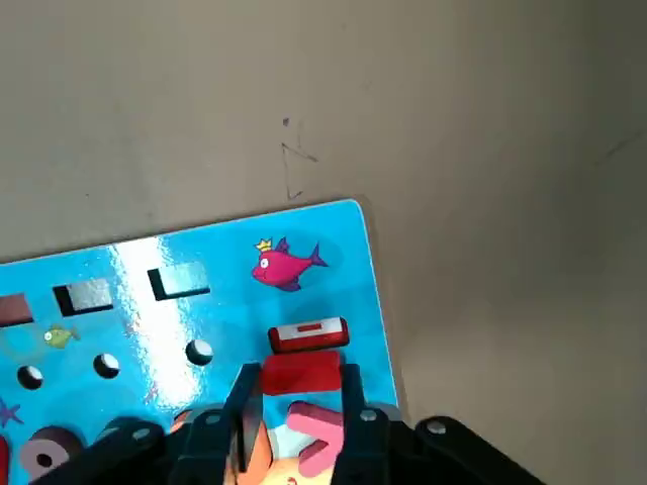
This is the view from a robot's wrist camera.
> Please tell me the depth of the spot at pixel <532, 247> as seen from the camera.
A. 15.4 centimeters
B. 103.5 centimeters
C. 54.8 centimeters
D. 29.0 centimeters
A. 15.4 centimeters
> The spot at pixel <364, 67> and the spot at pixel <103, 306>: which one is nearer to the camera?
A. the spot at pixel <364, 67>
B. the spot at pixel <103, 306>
A. the spot at pixel <364, 67>
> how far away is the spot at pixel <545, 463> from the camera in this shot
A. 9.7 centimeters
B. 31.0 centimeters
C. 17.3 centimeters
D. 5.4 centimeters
C. 17.3 centimeters
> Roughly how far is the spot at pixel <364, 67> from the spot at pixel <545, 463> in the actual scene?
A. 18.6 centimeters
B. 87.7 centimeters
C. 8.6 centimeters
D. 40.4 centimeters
A. 18.6 centimeters
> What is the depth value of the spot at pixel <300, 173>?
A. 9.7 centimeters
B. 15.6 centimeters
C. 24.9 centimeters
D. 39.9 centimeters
B. 15.6 centimeters
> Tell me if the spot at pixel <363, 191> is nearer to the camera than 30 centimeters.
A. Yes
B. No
A. Yes
